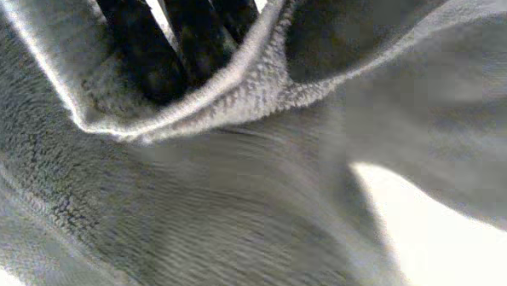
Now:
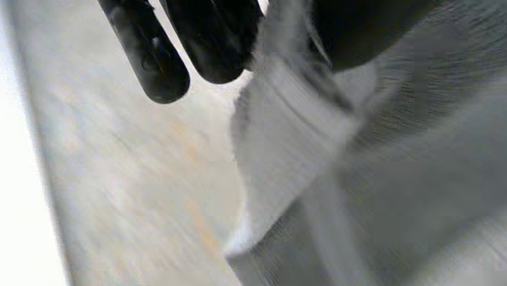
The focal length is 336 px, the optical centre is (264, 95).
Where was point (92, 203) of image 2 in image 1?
out of view
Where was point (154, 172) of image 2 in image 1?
out of view
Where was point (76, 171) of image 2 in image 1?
out of view
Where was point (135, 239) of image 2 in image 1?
out of view
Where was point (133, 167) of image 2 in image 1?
out of view
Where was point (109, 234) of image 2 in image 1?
out of view
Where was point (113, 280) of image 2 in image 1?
out of view
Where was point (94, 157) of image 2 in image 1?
out of view
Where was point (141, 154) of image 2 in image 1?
out of view
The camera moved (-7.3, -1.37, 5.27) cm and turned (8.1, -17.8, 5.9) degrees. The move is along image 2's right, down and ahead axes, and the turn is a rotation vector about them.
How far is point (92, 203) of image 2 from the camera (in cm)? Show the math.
In image 1: out of view, so can't triangulate
Depth: about 58.4 cm
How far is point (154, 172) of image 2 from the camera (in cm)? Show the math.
In image 1: out of view, so can't triangulate
Depth: about 57.6 cm
